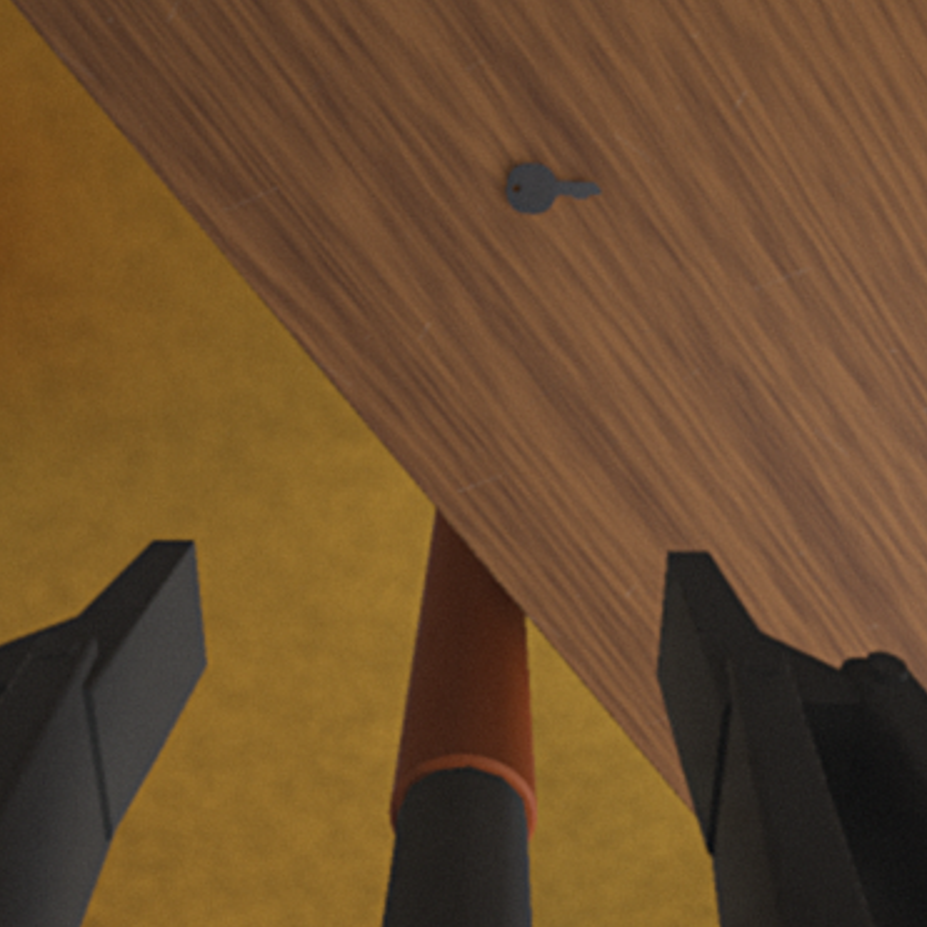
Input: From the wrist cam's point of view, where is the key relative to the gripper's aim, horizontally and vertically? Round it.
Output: right 3 centimeters, up 4 centimeters
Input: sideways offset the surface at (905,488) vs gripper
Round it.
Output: right 23 centimeters
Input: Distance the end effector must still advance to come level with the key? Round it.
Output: 29 centimeters
